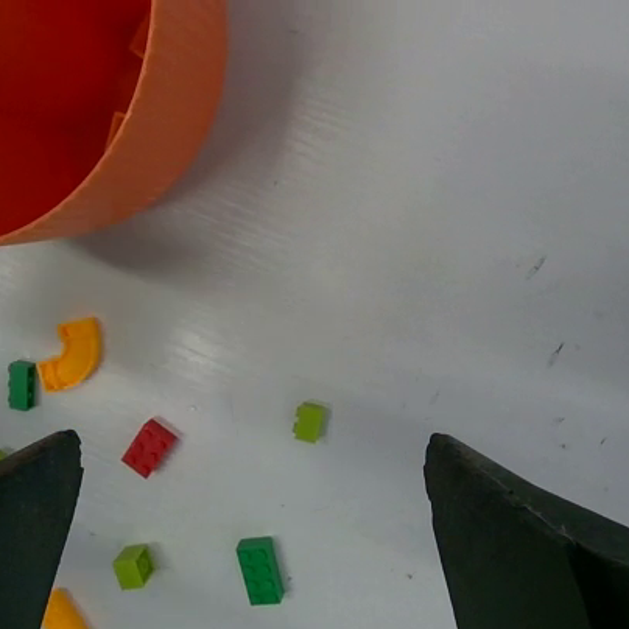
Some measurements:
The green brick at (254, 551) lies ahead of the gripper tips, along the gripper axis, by 4.0 centimetres.
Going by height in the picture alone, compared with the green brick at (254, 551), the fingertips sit higher.
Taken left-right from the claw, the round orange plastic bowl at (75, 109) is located 6.8 centimetres to the left.
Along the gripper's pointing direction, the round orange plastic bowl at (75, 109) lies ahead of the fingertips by 13.5 centimetres.
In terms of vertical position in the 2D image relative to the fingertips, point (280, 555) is further down.
